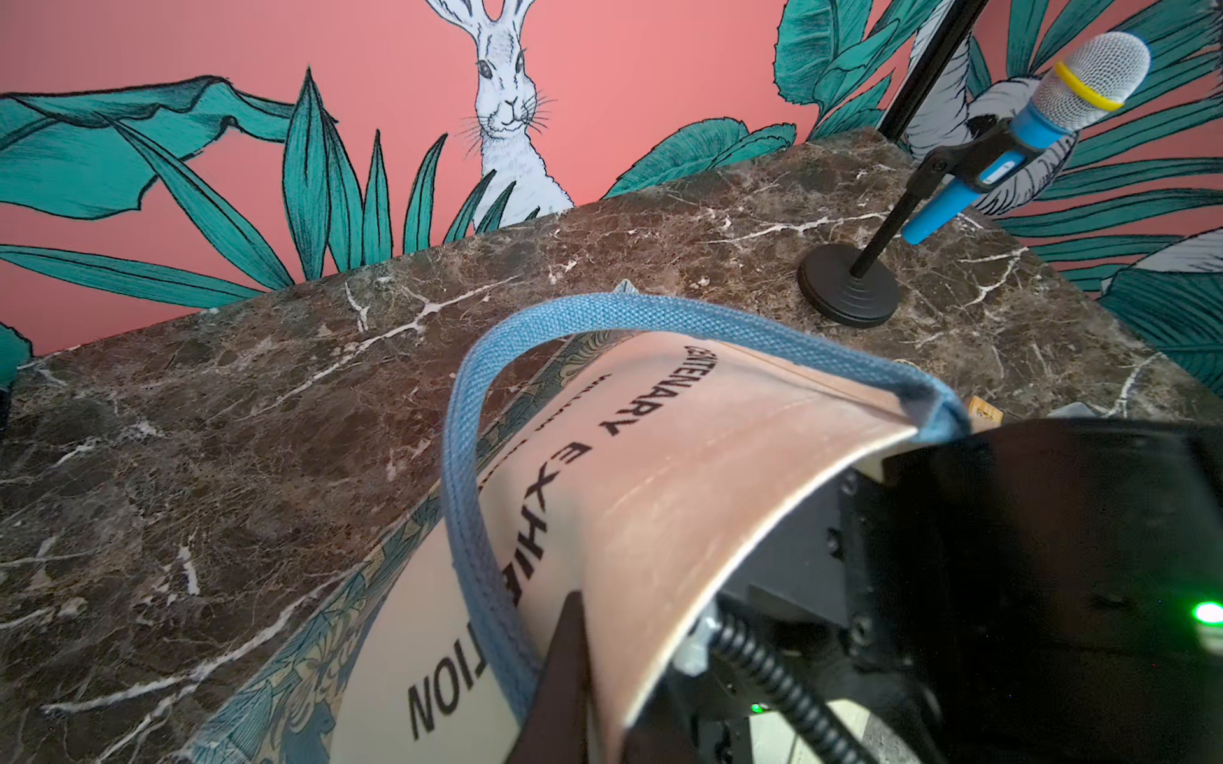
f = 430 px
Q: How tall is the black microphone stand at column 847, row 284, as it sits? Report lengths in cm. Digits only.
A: 18.4
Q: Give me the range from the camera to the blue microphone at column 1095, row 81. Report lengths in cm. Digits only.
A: 29.6
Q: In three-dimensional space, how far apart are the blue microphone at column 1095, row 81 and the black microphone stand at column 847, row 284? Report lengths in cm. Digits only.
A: 22.8
